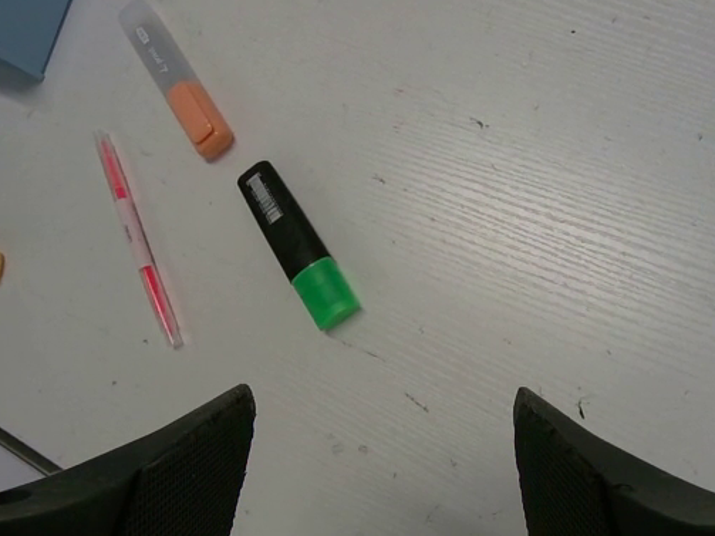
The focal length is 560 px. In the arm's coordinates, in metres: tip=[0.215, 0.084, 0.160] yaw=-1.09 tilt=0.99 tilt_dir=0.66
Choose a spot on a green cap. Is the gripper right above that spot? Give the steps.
Green cap: pixel (326, 293)
Spot straight below the gripper: (466, 391)
Gap right in the image ~ -0.074 m
Gap up in the image ~ 0.052 m
Image right, in the arm's axes = (cos(yaw), sin(yaw)) = (cos(-1.09), sin(-1.09)) = (0.462, -0.887)
Image up, in the arm's axes = (-sin(yaw), cos(yaw)) = (0.887, 0.462)
Move = gap right * image right + gap up * image up = -0.074 * (0.462, -0.887) + 0.052 * (0.887, 0.462) = (0.012, 0.090) m
Target = tip + move = (0.215, 0.084) + (0.012, 0.090) = (0.227, 0.174) m
Distance to move = sqrt(0.012**2 + 0.090**2) = 0.091 m
Lined up (within 0.02 m)? 0.091 >= 0.02, so no
